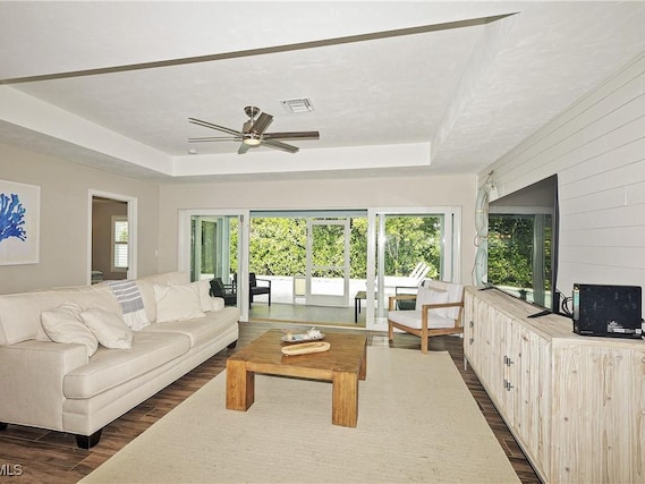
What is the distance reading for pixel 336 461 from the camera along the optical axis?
2322 mm

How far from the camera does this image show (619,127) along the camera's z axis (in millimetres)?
2193

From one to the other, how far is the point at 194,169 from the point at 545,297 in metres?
5.03

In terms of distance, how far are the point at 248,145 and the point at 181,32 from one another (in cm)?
152

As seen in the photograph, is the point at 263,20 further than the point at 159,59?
No

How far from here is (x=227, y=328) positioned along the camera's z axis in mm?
4472

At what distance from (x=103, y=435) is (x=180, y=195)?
4.78 meters

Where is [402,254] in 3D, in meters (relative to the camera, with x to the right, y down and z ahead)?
(1.30, 0.20, 5.97)

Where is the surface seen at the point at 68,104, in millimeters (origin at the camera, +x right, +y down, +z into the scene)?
(-2591, -1397, 3584)

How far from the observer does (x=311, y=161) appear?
5252 millimetres

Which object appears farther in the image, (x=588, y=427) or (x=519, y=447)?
(x=519, y=447)

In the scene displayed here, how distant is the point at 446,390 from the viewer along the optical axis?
3.51m

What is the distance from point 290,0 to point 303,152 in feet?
12.0

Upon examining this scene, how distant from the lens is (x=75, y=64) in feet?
7.24

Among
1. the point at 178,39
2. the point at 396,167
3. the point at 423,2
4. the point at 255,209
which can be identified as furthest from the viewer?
the point at 255,209

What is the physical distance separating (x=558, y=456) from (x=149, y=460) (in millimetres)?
2342

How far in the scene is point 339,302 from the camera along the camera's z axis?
8439mm

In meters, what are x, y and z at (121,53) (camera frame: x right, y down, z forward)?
(-1.18, -1.10, 2.07)

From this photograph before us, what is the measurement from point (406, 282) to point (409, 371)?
2.14 metres

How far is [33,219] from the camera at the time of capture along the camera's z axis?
4162 millimetres

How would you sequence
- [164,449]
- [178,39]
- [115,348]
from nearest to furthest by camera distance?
[178,39], [164,449], [115,348]

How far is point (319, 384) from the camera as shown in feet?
11.8

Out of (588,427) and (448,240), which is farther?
(448,240)
